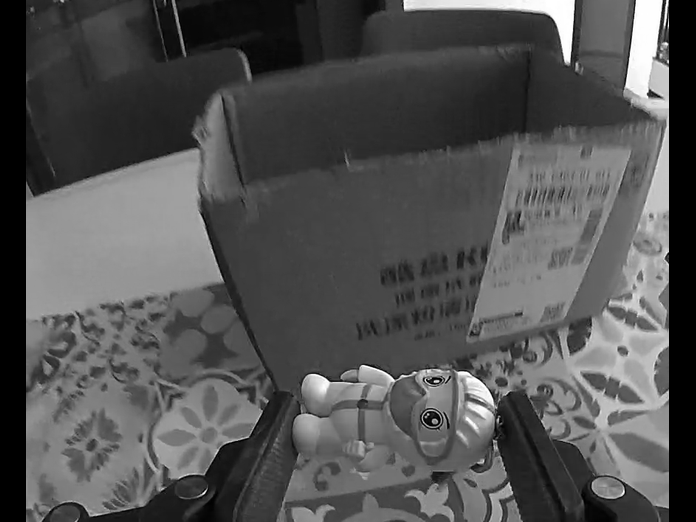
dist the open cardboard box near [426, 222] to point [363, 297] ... 4.9 cm
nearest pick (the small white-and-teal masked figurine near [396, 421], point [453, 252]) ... The small white-and-teal masked figurine near [396, 421]
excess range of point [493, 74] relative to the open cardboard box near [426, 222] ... 10.8 cm
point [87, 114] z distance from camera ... 61.6 cm
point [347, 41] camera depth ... 149.1 cm
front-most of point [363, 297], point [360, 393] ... Point [360, 393]
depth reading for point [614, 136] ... 18.7 cm
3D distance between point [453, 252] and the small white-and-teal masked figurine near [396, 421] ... 12.6 cm
